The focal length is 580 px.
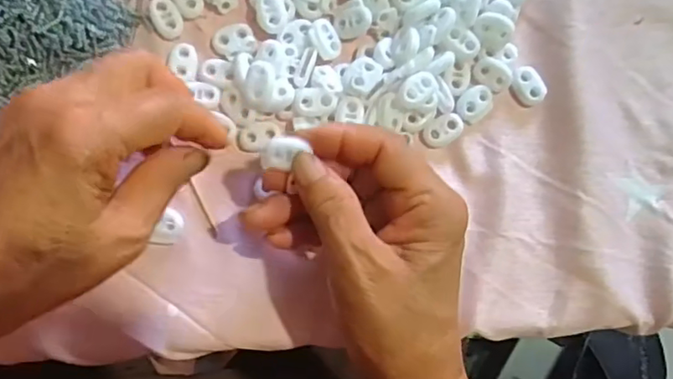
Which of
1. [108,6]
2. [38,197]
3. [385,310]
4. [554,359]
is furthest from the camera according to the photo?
[554,359]

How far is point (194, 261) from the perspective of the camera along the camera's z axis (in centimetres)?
30.8

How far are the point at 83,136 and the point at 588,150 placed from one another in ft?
0.856

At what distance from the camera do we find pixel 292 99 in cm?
31.2

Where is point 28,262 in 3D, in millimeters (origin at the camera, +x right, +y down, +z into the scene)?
(-115, 27, 213)

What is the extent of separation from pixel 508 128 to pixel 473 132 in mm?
20

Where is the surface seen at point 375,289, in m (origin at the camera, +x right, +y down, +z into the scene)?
(0.016, 0.042, 0.241)

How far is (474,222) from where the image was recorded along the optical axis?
1.055ft

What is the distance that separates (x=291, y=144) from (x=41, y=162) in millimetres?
105

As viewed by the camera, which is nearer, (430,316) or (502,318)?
(430,316)

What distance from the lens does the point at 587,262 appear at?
0.321 m

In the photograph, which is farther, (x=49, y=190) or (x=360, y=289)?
(x=360, y=289)

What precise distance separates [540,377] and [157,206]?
1.670 feet

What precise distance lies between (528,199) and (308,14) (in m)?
0.159

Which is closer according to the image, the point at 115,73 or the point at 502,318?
the point at 115,73

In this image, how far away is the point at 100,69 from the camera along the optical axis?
0.805 feet

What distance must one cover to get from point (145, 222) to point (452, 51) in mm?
187

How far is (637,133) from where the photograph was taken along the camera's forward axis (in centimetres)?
33.7

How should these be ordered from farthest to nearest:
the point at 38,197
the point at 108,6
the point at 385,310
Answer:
the point at 108,6, the point at 385,310, the point at 38,197

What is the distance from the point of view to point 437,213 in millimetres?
253

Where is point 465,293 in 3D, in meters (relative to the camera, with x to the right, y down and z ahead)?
(0.070, 0.057, 0.315)

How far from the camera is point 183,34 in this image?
0.323 metres

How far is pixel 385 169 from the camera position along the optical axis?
26.1cm
